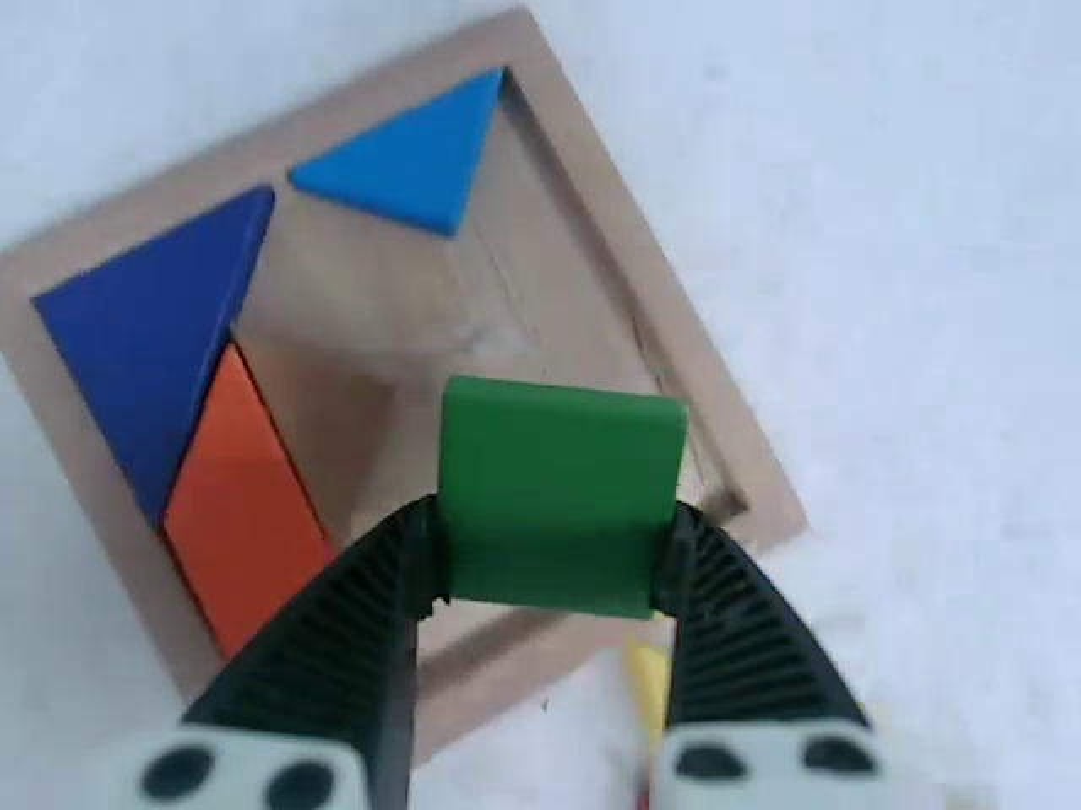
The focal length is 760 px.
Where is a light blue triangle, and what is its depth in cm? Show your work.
Pixel: (406, 152)
Opposite edges: (392, 118), (452, 235)
Span in pixels = √((452 − 392)² + (235 − 118)²) = 131 px
Real span ≈ 2.6 cm
Depth = focal length × real span / span in pixels = 760 × 2.6 / 131 = 15.1 cm
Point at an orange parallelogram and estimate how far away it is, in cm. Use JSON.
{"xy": [244, 505], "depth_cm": 14.8}
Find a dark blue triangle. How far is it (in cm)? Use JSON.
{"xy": [146, 329], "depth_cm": 14.8}
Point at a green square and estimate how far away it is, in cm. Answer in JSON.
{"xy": [558, 491], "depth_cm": 11.6}
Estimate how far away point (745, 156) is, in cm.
16.8
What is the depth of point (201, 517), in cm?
14.7
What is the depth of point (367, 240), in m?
0.157
